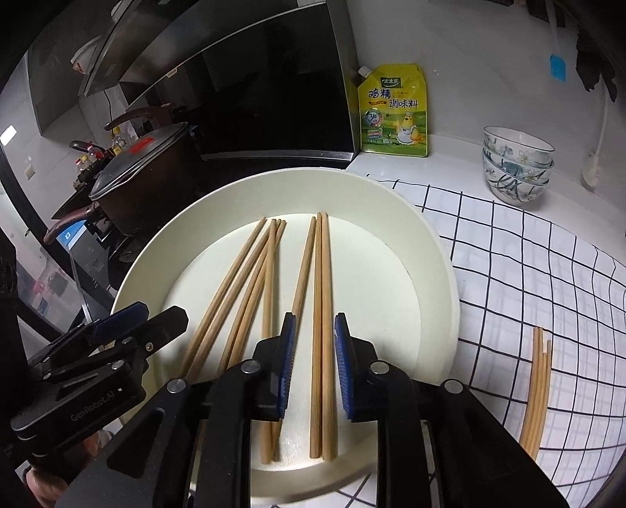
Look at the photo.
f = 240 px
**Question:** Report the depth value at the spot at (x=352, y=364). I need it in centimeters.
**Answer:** 8.2 centimeters

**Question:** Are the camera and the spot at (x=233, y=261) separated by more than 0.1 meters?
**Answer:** yes

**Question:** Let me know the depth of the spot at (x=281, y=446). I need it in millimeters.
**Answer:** 133 millimeters

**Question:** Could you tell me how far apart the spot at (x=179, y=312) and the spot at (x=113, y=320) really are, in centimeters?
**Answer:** 7.1 centimeters

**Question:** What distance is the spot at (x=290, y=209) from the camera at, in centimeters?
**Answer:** 28.0 centimeters

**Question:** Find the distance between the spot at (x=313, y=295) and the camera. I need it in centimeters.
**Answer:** 20.9 centimeters

